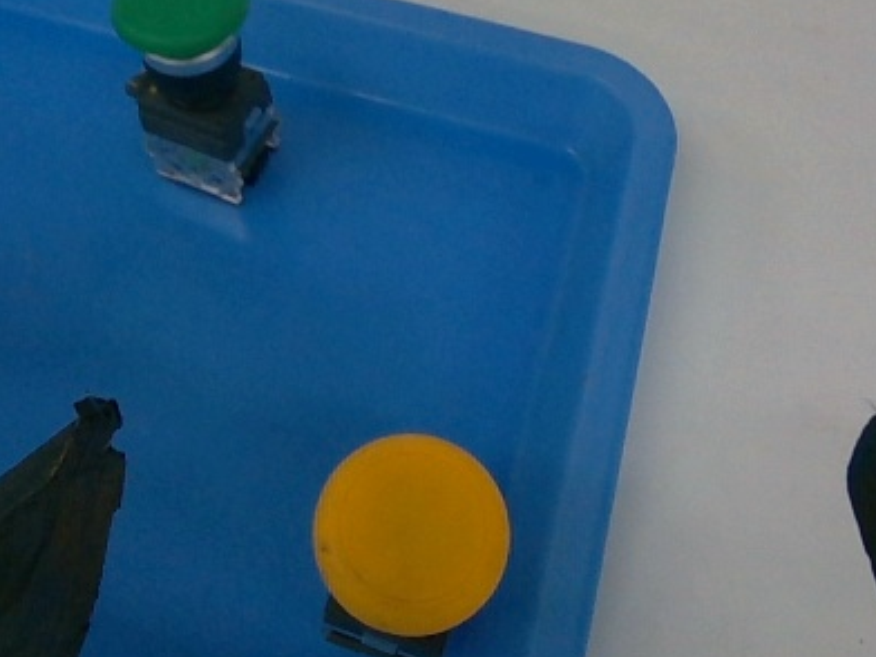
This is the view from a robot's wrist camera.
Question: Looking from the camera, should the label 'the green button at pixel column 177, row 5 is on the left of the yellow button at pixel column 412, row 515' be rejected?
Answer: No

Question: Reading the picture like a line of English text, which of the yellow button at pixel column 412, row 515 or the green button at pixel column 177, row 5 would you reach first?
Answer: The green button

Question: If the photo is revealed on screen with a downward wipe, which of the green button at pixel column 177, row 5 or the yellow button at pixel column 412, row 515 shows up first?
Answer: The green button

